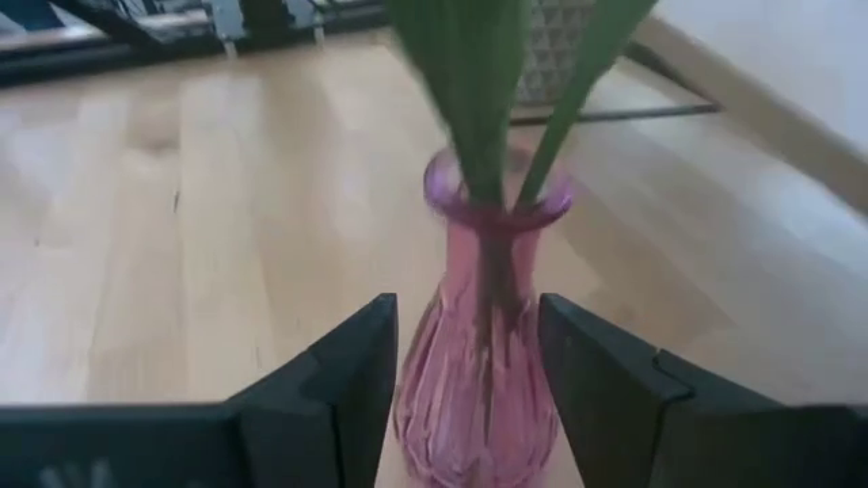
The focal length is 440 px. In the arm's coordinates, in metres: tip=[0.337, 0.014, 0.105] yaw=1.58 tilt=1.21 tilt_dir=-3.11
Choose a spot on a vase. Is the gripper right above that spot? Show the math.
Vase: pixel (475, 414)
Spot straight below the gripper: (474, 402)
Offset right in the image ≈ 0.000 m
Offset up in the image ≈ 0.000 m
Image right, in the arm's axes = (cos(yaw), sin(yaw)) = (cos(1.58), sin(1.58)) = (-0.009, 1.000)
Image up, in the arm's axes = (-sin(yaw), cos(yaw)) = (-1.000, -0.009)
Move = offset right * image right + offset up * image up = 0.000 * (-0.009, 1.000) + 0.000 * (-1.000, -0.009) = (0.000, 0.000) m
Goal = tip + move = (0.337, 0.014) + (0.000, 0.000) = (0.337, 0.014) m
Length of the move = sqrt(0.000^2 + 0.000^2) = 0.000 m
Lined up (within 0.02 m)? 0.000 < 0.02, so yes
